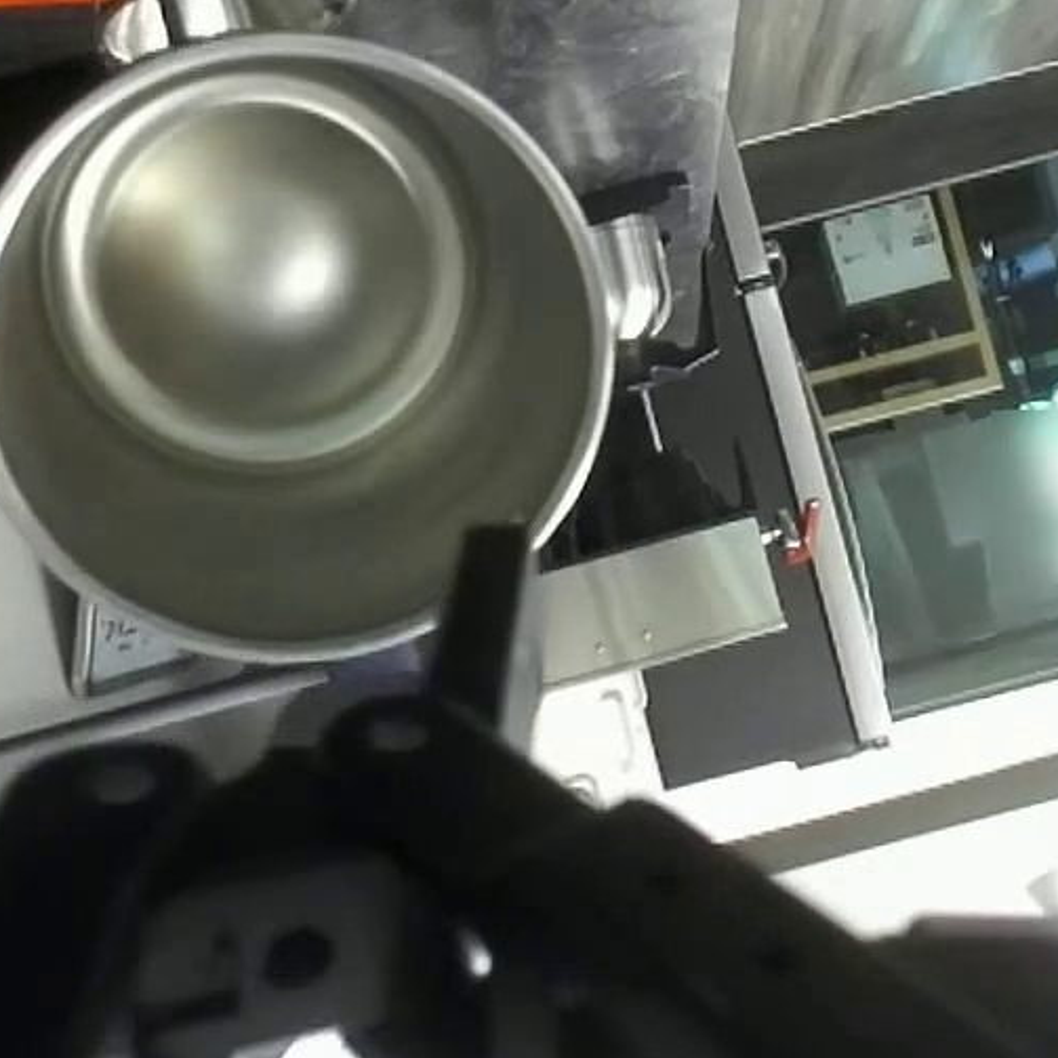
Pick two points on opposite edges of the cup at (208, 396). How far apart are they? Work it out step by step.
Real size: about 9.3 cm
Edges: (23, 534), (539, 152)
Apparent size = sqrt((539 - 23)^2 + (534 - 152)^2) = 642 px
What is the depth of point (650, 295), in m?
1.582
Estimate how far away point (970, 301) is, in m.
5.660
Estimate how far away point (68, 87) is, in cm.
86.3
